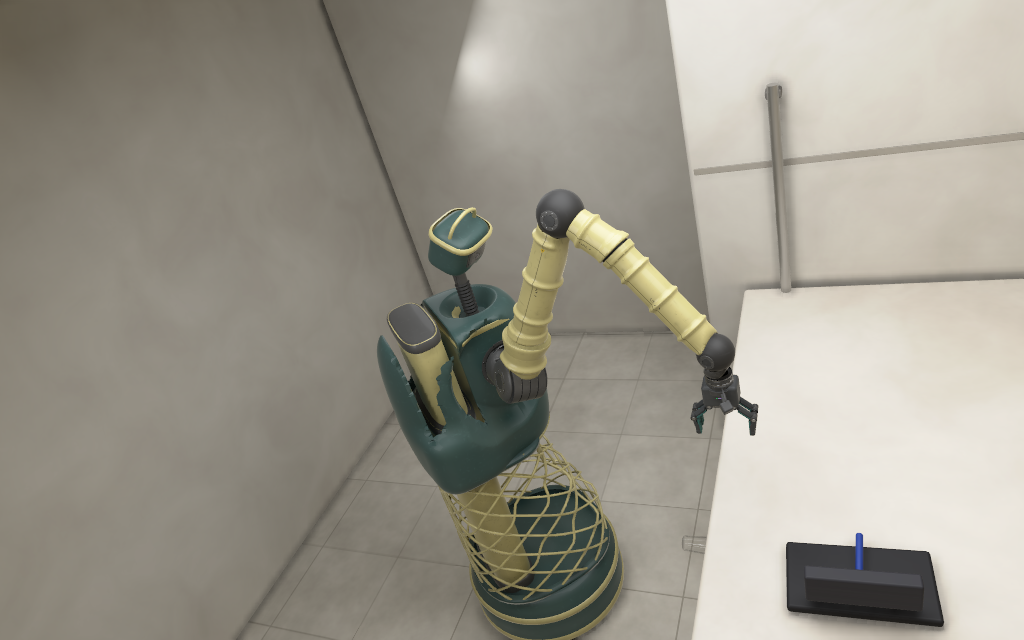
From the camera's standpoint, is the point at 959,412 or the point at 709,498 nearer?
the point at 959,412

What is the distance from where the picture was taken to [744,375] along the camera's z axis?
7.331 feet

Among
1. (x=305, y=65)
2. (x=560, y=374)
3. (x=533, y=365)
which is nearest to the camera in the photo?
(x=533, y=365)

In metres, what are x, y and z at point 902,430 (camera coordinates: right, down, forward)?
(1.052, 0.298, 1.884)

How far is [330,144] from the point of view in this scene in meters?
3.44

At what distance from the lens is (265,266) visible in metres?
3.02

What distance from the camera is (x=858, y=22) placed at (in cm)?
204.2

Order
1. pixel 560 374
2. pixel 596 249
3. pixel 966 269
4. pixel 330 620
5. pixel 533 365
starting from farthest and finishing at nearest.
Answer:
pixel 560 374, pixel 330 620, pixel 966 269, pixel 533 365, pixel 596 249

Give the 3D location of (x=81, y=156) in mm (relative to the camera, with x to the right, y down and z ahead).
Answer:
(-1412, -536, 2293)

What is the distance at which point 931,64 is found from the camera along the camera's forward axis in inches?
80.38

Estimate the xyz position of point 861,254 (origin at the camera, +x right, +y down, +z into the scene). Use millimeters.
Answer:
(1219, -228, 2438)

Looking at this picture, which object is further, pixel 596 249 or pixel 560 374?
pixel 560 374

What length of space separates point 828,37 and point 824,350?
95.4 cm

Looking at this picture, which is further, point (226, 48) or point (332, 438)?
point (332, 438)

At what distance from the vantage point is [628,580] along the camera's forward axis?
8.468 ft

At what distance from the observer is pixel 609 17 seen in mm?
2984

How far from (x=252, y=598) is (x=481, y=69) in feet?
8.39

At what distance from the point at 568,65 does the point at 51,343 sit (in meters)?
2.31

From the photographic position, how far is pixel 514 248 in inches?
151.31

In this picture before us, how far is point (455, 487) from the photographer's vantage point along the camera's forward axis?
2043mm

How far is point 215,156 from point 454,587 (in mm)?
1959

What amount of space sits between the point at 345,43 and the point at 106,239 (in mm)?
1652

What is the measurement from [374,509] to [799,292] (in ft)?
6.80
